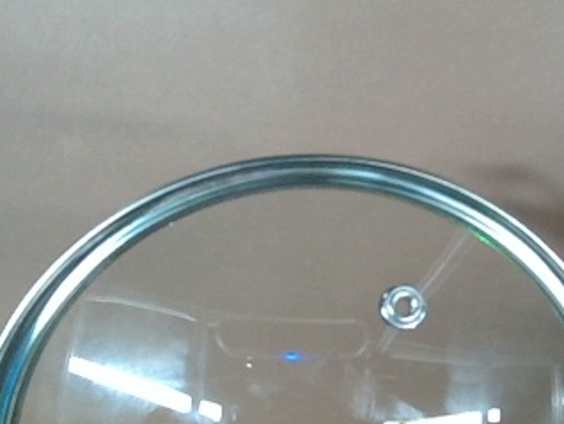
**Question:** Tell me the distance from the viewpoint to the spot at (534, 54). Report lengths in centimetres. Return JSON.
**Answer:** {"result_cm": 39.8}

**Question:** Tell me the distance from the viewpoint to the spot at (130, 242). Report lengths in centimetres. Return JSON.
**Answer:** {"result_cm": 18.1}

**Question:** Tell me the distance from the viewpoint to the spot at (298, 102). Report lengths in centimetres. Return JSON.
**Answer:** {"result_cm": 42.9}

**Question:** Tell me the distance from the viewpoint to the spot at (47, 68). Report lengths in centimetres. Return JSON.
**Answer:** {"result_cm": 45.3}

**Question:** Tell me the distance from the viewpoint to the spot at (197, 64). Report lengths in centimetres. Return JSON.
**Answer:** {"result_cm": 43.6}

**Question:** Tell me the distance from the viewpoint to the spot at (128, 87). Report lengths in centimetres. Return JSON.
**Answer:** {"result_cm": 44.6}

**Question:** If you measured straight from the spot at (47, 68) to the spot at (20, 94) with a ruler, what would you get (centimetres)? Return JSON.
**Answer:** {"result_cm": 2.5}

